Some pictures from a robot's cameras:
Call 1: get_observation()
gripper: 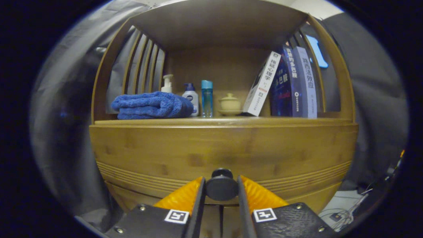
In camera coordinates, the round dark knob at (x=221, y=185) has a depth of 11.7 cm.
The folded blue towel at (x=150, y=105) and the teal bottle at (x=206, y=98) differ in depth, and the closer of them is the folded blue towel.
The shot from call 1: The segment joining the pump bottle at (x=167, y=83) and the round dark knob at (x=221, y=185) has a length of 45.6 cm.
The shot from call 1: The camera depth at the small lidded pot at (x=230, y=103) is 41.0 cm.
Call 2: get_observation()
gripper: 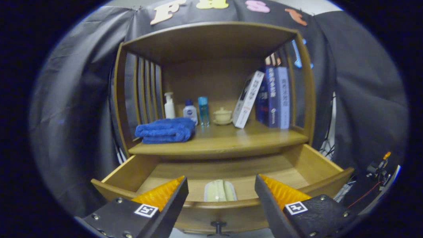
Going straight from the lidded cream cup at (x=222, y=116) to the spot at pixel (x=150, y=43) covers 42.9 cm.
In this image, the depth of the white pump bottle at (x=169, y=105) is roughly 56.6 cm.
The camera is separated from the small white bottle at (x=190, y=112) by 57.0 cm.
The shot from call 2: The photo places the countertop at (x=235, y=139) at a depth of 36.1 cm.
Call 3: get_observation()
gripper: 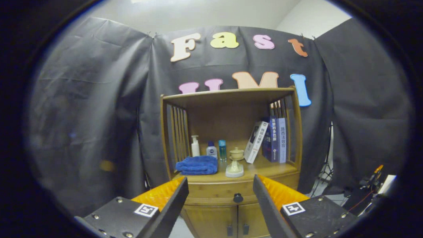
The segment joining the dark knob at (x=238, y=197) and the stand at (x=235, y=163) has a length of 16.2 cm.
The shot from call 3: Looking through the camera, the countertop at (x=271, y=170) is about 47.5 cm away.
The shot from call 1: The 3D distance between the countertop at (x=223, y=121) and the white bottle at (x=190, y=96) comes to 32.6 cm.
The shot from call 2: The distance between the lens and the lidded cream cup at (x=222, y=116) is 53.5 cm.
